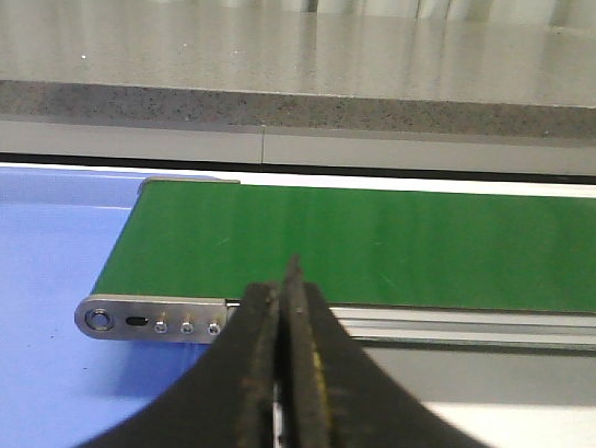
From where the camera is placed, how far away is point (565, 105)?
1.966 ft

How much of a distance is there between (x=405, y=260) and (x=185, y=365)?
0.517 feet

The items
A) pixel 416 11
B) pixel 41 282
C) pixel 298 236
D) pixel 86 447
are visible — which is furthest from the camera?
pixel 416 11

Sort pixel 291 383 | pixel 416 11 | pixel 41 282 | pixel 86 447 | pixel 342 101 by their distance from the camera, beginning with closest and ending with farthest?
pixel 86 447, pixel 291 383, pixel 41 282, pixel 342 101, pixel 416 11

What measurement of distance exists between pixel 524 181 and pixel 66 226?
1.685ft

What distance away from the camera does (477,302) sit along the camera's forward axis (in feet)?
1.040

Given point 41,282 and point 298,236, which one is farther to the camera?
point 41,282

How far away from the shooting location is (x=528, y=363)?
37.9cm

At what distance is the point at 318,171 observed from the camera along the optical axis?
2.087 feet

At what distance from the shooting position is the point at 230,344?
90 mm

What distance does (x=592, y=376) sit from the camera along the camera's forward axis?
374 mm

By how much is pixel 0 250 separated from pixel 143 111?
20.9 centimetres

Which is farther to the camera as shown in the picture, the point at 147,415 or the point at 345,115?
the point at 345,115

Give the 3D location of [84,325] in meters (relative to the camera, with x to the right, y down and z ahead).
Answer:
(-0.117, 0.056, 0.297)

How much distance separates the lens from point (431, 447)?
6.4 cm

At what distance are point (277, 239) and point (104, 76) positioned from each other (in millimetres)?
340

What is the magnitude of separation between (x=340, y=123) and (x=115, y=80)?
249mm

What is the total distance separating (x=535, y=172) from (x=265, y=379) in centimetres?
64.5

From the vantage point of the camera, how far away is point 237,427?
0.066m

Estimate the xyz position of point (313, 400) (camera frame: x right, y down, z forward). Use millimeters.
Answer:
(2, 25, 77)

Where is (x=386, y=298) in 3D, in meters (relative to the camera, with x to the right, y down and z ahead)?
(0.051, 0.043, 0.314)

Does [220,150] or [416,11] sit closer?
[220,150]

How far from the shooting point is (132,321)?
0.297 meters
